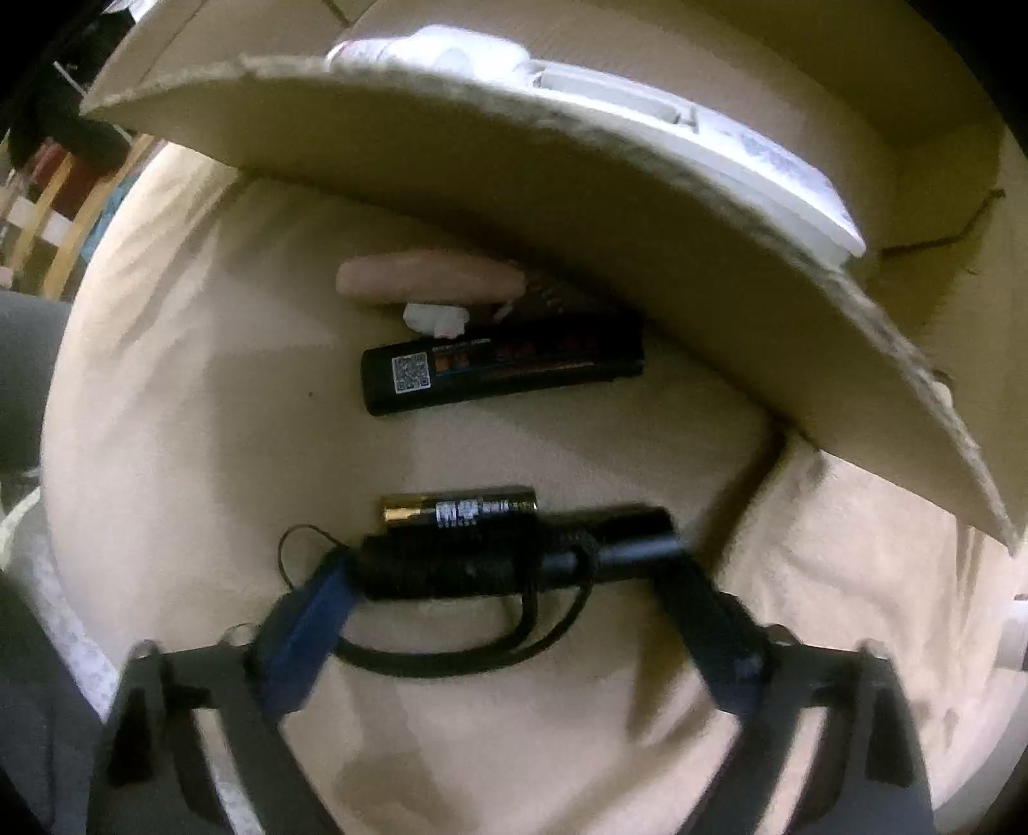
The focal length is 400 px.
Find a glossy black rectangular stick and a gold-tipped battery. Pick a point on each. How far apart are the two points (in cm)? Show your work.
Glossy black rectangular stick: at (502, 376), depth ≈ 10.1 cm
Gold-tipped battery: at (460, 507), depth ≈ 10.0 cm
Offset in the image plane ≈ 3.5 cm
Depth offset = 10.1 - 10.0 = 0.1 cm
Straight-line distance = sqrt(offset in the image plane^2 + depth offset^2) = sqrt(3.5^2 + 0.1^2) = 3.5 cm
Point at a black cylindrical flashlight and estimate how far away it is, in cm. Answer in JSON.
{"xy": [514, 552], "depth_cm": 9.4}
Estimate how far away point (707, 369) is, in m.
0.107
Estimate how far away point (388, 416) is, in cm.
10.5
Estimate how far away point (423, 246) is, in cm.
10.8
